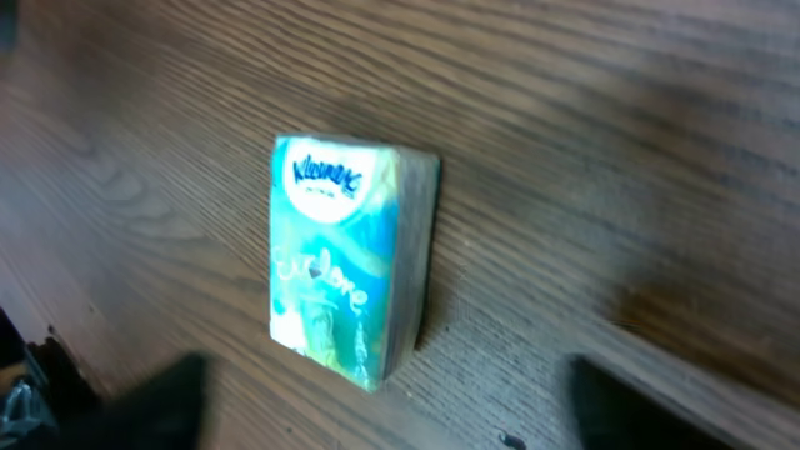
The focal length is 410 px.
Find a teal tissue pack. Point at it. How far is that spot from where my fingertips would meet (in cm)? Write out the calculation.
Where the fingertips would meet: at (395, 372), depth ≈ 9.5 cm
Teal tissue pack: at (354, 186), depth ≈ 11.6 cm
Ahead = object depth - fingertip depth = 11.6 - 9.5 = 2.1 cm
Right of the fingertips ≈ -1.2 cm
Down from the fingertips ≈ -4.5 cm
Straight-line distance = √(ahead² + right² + down²) = √(2.1² + (-1.2)² + (-4.5)²) = 5.1 cm
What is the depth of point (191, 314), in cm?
22.8
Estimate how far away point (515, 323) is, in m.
0.12
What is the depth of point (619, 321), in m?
0.11
